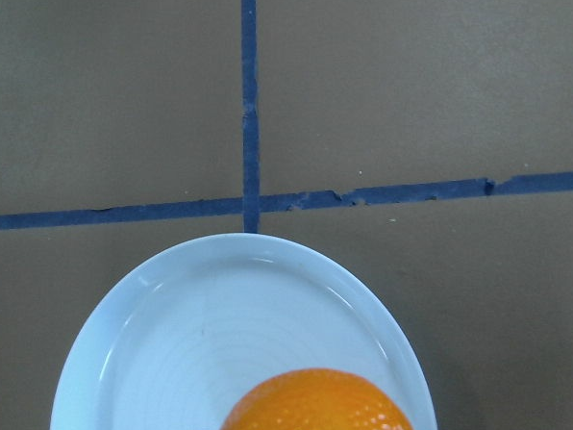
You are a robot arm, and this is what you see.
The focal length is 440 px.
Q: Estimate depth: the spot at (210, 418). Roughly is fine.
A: The spot at (210, 418) lies at roughly 9 inches from the camera.
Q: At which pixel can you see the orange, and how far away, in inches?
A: (317, 406), 7 inches
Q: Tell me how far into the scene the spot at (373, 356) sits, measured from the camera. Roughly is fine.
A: The distance from the camera to the spot at (373, 356) is 9 inches.
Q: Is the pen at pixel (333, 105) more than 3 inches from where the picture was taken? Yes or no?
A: I can't tell, because I don't see any pen.
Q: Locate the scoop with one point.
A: I can't see the scoop here.
